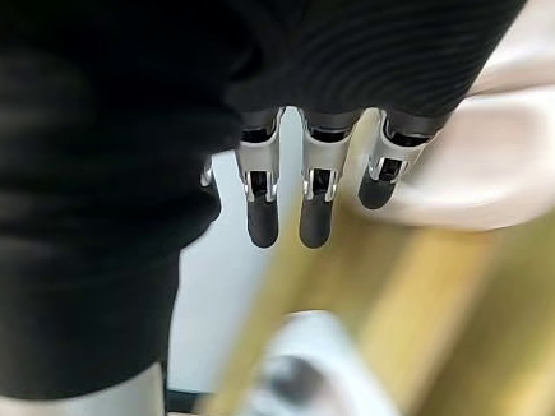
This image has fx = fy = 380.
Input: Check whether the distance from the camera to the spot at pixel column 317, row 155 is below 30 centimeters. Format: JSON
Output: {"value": true}
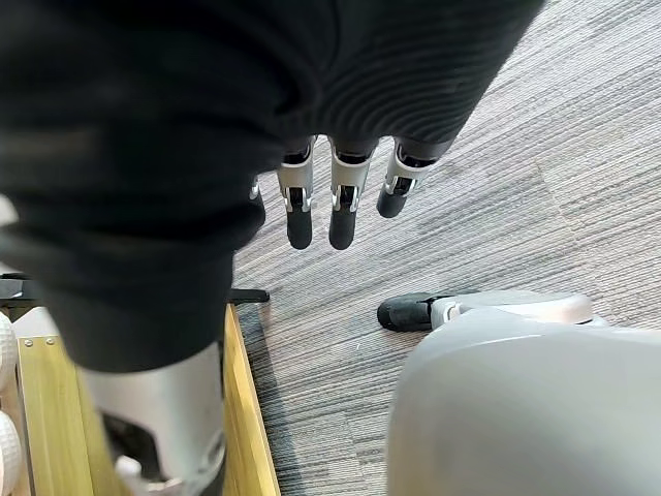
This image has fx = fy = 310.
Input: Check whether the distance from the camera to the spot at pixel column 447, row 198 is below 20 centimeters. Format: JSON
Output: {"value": false}
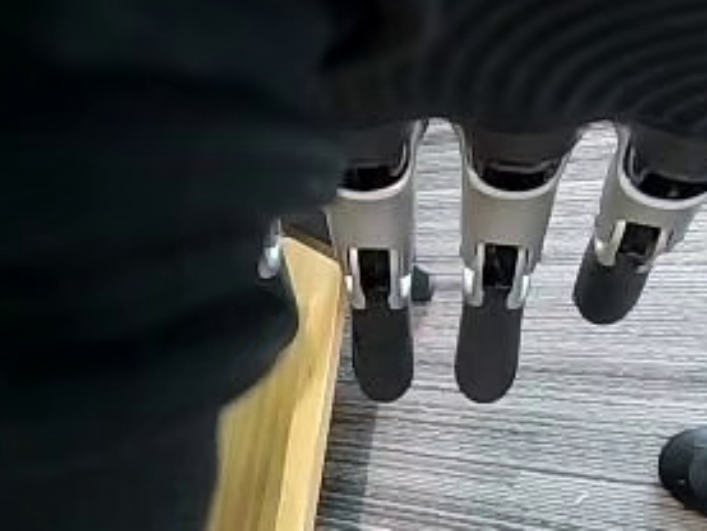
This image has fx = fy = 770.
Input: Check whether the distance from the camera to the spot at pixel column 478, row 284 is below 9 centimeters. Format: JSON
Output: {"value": false}
